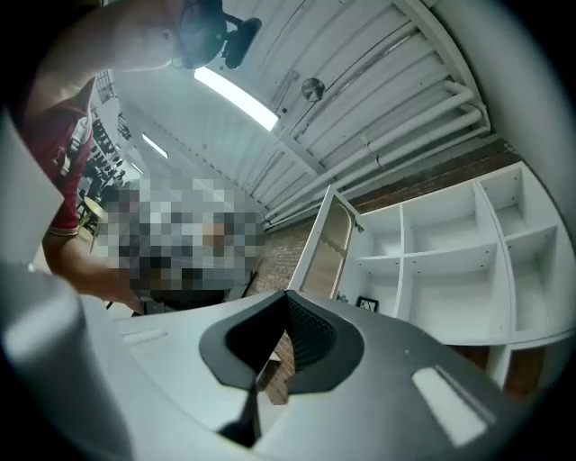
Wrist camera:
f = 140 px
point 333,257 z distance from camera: 64.3 cm.
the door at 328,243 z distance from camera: 64.5 cm.
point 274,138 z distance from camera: 144.2 cm.
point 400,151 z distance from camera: 83.5 cm.
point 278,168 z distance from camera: 214.7 cm.
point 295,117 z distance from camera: 132.1 cm.
